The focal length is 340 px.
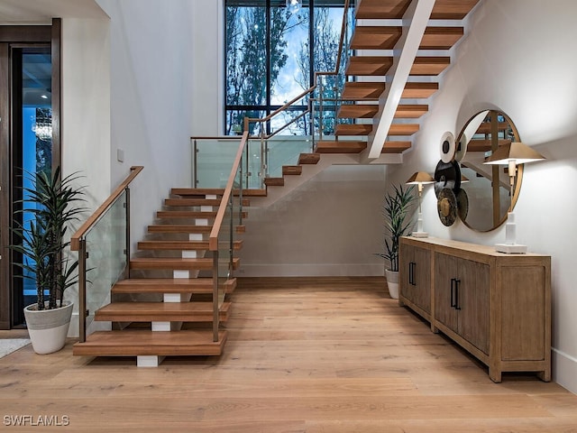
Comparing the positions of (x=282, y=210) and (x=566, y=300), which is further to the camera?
(x=282, y=210)

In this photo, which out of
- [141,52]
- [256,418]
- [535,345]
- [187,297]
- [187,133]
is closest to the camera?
[256,418]

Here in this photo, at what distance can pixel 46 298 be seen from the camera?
10.7 ft

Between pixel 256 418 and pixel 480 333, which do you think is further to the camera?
pixel 480 333

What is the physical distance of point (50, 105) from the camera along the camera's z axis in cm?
358

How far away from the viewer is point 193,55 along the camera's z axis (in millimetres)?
6852

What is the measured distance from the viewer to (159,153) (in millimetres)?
4699

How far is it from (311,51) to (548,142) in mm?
5949

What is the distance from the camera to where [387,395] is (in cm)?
223

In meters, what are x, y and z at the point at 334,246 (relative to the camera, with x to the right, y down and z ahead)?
(0.85, 0.56, 6.39)

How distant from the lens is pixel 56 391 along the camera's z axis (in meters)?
2.29

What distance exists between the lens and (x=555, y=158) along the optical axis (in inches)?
95.0

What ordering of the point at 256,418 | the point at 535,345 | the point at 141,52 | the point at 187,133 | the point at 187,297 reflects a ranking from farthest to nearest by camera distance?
1. the point at 187,133
2. the point at 141,52
3. the point at 187,297
4. the point at 535,345
5. the point at 256,418

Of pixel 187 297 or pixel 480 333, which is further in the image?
pixel 187 297

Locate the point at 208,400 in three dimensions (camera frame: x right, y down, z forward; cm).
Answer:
(-51, 117, 218)

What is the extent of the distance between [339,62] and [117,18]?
2.76 metres

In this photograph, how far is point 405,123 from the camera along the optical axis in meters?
5.30

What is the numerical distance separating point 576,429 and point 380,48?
11.9ft

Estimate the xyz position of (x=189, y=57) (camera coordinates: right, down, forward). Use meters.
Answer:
(-1.89, -3.04, 6.55)

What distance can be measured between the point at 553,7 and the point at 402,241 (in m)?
2.57

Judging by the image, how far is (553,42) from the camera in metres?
2.41

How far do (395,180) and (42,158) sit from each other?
4874mm

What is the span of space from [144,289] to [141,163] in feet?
5.45
